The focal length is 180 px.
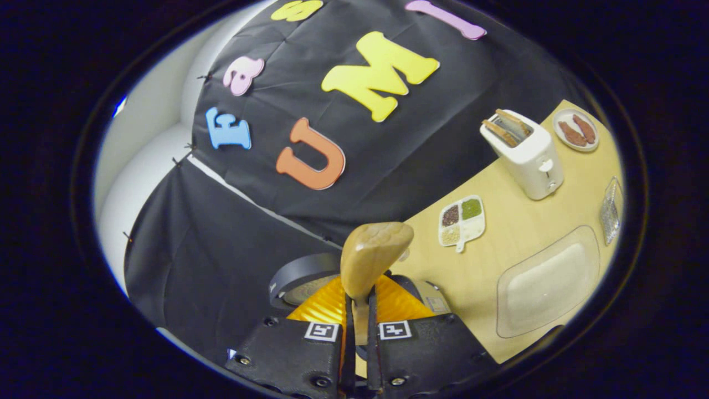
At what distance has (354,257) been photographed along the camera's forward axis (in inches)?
3.33

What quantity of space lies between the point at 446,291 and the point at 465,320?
0.122m

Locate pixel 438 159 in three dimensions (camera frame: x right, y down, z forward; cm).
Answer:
(31.7, -19.2, 61.3)

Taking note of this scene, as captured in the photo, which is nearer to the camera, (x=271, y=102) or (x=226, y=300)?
(x=271, y=102)

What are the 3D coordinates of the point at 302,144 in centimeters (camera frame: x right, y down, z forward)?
(-23.0, -28.4, 69.6)

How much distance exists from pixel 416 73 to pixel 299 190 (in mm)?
766

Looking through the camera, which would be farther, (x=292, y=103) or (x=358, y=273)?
(x=292, y=103)

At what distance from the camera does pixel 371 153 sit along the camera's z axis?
0.670 meters

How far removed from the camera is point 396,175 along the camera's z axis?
0.705 m

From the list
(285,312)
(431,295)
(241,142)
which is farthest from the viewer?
(285,312)

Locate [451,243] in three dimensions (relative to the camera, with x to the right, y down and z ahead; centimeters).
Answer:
(28.5, 13.7, 47.0)

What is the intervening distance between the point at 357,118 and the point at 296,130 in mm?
262

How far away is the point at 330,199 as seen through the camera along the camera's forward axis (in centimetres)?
84.9

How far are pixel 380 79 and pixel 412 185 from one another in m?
0.494

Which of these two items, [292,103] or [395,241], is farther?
[292,103]

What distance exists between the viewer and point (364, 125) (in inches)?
23.77

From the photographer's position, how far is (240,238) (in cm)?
82.2

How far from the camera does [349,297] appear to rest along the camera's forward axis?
0.326 feet

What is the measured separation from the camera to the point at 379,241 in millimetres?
82

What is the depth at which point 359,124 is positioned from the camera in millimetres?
604

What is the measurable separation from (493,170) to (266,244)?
1.096m

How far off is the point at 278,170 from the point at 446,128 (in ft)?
2.468

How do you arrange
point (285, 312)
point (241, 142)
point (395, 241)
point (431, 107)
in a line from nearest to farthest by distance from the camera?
1. point (395, 241)
2. point (431, 107)
3. point (241, 142)
4. point (285, 312)
